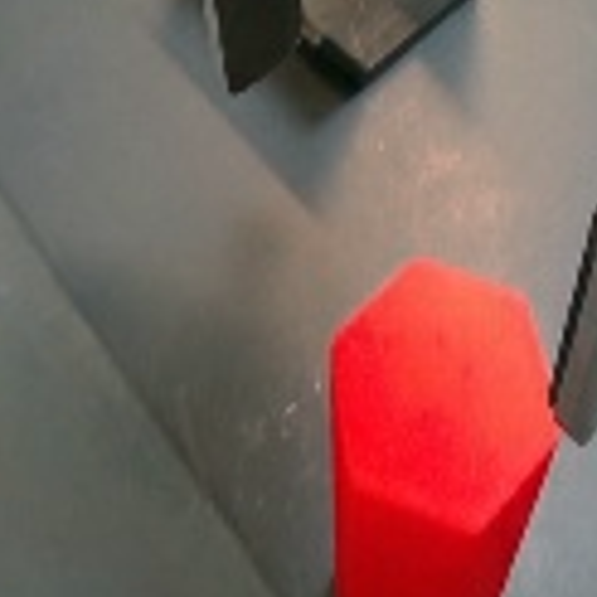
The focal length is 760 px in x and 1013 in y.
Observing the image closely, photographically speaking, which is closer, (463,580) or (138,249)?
(463,580)

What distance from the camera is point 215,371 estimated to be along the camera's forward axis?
0.28 meters

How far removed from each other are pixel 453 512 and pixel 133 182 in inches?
8.53

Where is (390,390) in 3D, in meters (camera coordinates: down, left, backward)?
(0.014, -0.019, -0.157)

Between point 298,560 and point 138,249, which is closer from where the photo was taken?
point 298,560

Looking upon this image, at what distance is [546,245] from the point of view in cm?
29.8

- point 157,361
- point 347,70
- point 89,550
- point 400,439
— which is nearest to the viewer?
point 400,439

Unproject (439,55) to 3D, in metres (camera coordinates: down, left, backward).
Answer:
(-0.084, -0.066, -0.351)

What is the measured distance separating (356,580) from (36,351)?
0.418 ft

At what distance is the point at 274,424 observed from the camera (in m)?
0.27

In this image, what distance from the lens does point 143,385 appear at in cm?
28.0

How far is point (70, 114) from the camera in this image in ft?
1.13

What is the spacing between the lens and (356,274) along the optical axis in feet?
0.97

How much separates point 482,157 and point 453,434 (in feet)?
0.62

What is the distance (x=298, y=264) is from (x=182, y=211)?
52 mm

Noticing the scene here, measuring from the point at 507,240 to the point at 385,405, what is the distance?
0.16 meters

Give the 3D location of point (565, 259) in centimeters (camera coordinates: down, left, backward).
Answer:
(-1.2, -10.7, -29.5)

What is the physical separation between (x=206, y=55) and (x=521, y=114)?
0.477 ft

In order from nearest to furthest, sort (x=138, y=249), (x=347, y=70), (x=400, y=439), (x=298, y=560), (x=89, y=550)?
1. (x=400, y=439)
2. (x=89, y=550)
3. (x=298, y=560)
4. (x=138, y=249)
5. (x=347, y=70)

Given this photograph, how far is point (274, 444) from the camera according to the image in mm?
266

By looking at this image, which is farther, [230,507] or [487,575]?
[230,507]

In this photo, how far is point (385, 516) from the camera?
0.15 metres

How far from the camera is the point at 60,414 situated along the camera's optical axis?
23.6 cm
